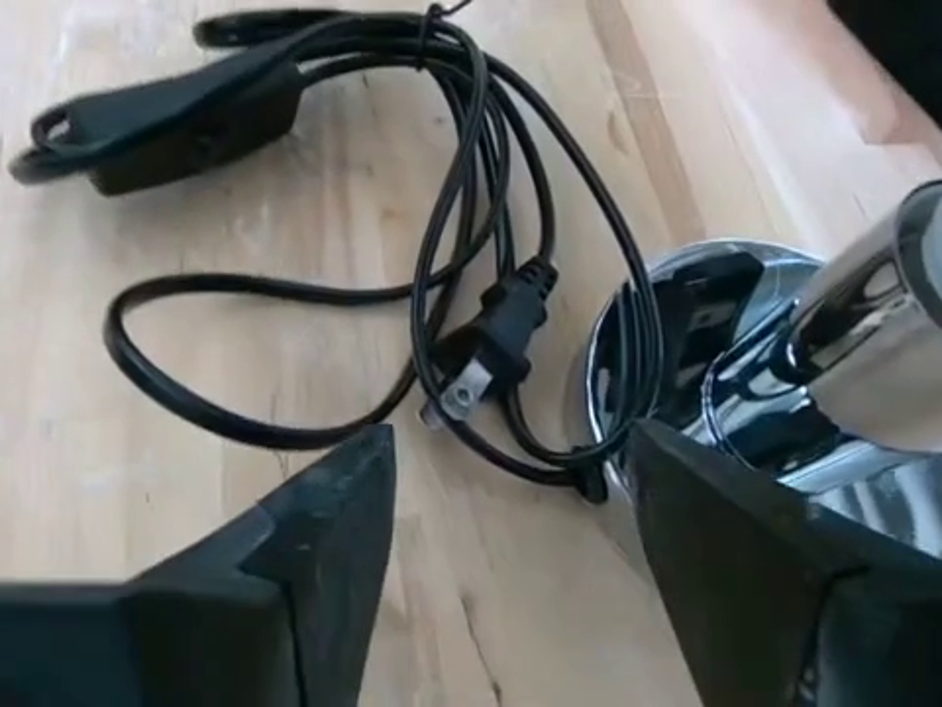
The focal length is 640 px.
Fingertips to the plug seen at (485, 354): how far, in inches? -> ~1.8 inches
